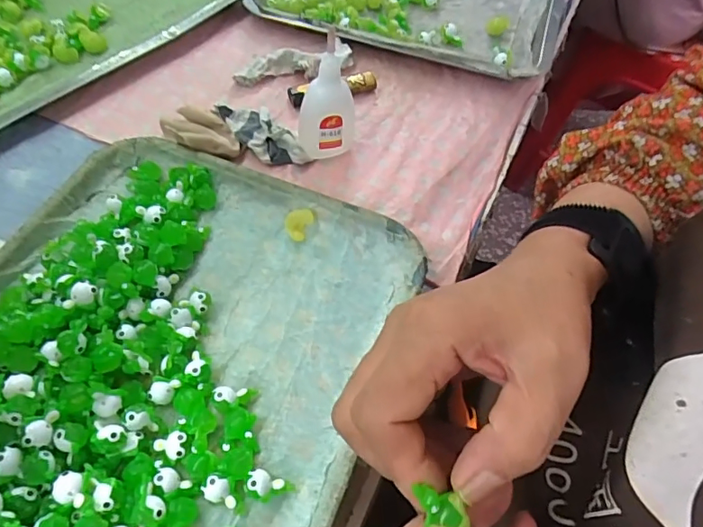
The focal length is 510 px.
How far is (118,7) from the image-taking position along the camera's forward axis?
19.87 inches

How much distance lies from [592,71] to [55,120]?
3.368ft

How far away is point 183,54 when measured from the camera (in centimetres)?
46.8

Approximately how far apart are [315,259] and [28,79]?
314 mm

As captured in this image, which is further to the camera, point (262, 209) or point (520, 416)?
point (262, 209)

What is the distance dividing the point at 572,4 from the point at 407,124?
11.16 inches

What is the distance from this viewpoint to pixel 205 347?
321 millimetres

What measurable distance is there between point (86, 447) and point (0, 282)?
13.4 cm

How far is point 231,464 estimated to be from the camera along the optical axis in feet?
0.903

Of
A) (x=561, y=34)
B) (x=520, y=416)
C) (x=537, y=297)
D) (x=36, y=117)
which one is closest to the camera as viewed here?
(x=520, y=416)

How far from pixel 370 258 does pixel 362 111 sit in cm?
15.9

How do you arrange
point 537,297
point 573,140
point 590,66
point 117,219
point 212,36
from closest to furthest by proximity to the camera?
1. point 537,297
2. point 573,140
3. point 117,219
4. point 212,36
5. point 590,66

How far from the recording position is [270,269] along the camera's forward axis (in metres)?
0.357

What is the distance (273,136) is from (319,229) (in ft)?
0.307

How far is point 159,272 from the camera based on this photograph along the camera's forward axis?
0.339 meters

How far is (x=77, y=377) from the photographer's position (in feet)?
0.928

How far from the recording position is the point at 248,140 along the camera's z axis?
0.405 meters

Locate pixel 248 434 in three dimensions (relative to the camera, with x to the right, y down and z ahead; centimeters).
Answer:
(-5.8, 9.6, 28.8)

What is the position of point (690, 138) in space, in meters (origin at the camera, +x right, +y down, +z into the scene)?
(0.189, -0.070, 0.285)

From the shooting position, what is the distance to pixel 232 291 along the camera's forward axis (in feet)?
1.136

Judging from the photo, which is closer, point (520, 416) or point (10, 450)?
point (520, 416)

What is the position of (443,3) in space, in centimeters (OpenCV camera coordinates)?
(9.8, -27.6, 53.6)

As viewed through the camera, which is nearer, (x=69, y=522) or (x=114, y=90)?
(x=69, y=522)
